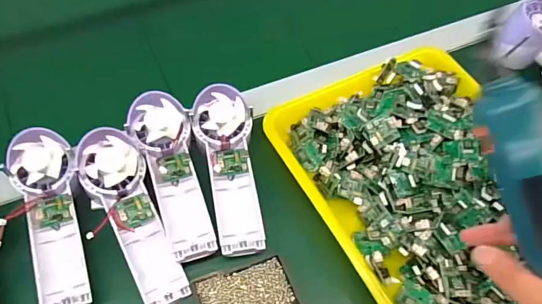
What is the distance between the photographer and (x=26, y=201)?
1.147 feet

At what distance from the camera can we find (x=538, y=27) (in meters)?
0.495

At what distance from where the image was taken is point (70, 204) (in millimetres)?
353

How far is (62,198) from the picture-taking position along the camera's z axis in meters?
0.357

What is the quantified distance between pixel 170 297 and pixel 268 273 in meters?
0.092

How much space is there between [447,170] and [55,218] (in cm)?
37.5

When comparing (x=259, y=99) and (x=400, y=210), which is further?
(x=259, y=99)

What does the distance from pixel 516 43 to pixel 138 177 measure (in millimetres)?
462

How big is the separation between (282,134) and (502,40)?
0.959 feet

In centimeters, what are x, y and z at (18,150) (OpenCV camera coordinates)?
(-24.6, -0.1, 36.0)

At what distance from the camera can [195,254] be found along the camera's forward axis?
340 millimetres

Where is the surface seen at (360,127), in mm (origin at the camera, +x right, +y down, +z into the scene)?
(87, -22, 400)

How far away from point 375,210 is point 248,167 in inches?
5.29

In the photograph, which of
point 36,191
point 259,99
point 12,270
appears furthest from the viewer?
point 259,99

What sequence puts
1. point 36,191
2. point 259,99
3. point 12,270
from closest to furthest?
1. point 12,270
2. point 36,191
3. point 259,99

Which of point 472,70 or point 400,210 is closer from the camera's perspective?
point 400,210

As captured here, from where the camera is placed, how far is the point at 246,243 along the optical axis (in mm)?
353

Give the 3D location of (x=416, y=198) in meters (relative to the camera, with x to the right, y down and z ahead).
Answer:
(0.143, 0.049, 0.394)

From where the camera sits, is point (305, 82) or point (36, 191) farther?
point (305, 82)

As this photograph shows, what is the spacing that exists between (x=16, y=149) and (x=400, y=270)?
0.389m

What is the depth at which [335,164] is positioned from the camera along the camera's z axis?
0.417 m

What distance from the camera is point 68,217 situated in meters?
0.344

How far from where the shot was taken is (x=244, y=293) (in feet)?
1.107
